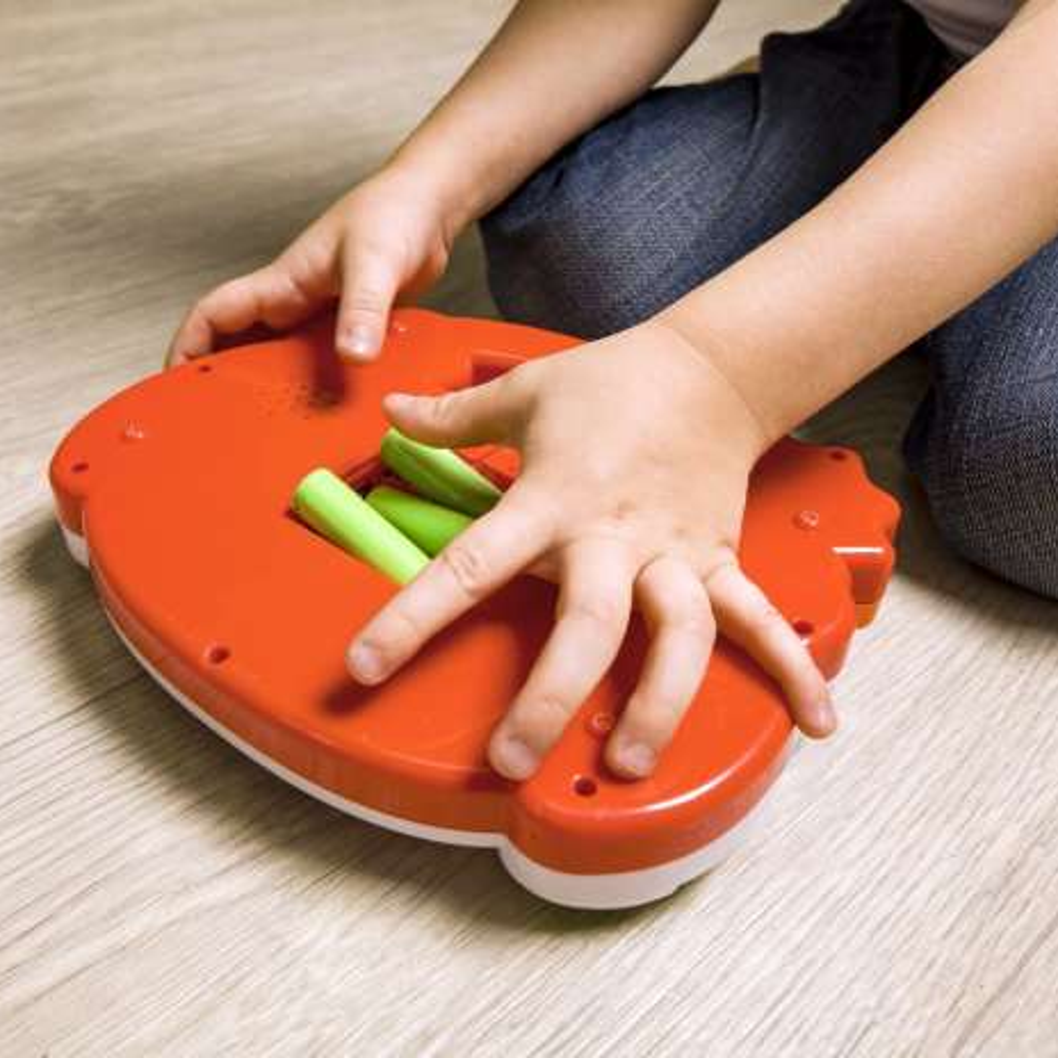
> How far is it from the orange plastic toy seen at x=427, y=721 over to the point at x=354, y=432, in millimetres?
129 millimetres
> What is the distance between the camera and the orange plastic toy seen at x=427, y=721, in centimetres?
49 centimetres
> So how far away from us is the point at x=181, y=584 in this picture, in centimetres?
53 centimetres
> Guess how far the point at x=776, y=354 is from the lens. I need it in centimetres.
54 centimetres
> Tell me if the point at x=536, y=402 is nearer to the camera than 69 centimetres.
yes
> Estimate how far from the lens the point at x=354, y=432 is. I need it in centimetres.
59 centimetres
